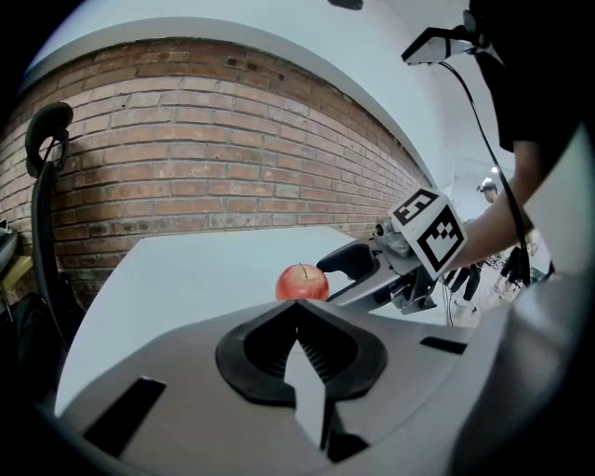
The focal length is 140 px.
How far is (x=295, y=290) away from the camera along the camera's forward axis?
0.586ft

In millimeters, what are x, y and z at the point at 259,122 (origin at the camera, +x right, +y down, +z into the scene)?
(-132, -409, 413)

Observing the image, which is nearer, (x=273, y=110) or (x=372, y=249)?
(x=372, y=249)

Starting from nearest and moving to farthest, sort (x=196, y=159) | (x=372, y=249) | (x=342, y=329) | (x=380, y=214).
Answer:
(x=342, y=329) → (x=372, y=249) → (x=196, y=159) → (x=380, y=214)

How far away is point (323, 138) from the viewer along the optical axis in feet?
1.853

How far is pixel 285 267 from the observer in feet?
1.139

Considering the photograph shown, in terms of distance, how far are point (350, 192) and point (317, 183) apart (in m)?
0.258

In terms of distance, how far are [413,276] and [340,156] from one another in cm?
70.2

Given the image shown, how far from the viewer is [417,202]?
13.1 cm

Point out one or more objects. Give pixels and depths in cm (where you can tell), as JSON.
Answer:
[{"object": "black chair", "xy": [42, 215]}, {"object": "apple", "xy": [302, 282], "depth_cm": 18.4}]

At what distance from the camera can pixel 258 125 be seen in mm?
416

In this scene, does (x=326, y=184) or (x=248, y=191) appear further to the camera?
(x=326, y=184)

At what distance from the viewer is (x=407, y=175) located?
3.843 ft

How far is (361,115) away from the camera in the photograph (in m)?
0.617

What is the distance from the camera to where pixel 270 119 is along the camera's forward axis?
425mm

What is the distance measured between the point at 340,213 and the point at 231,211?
586 mm

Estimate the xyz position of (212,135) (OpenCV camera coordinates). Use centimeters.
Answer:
(-27.2, -32.7, 35.5)

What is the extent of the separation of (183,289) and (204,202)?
12.58 inches
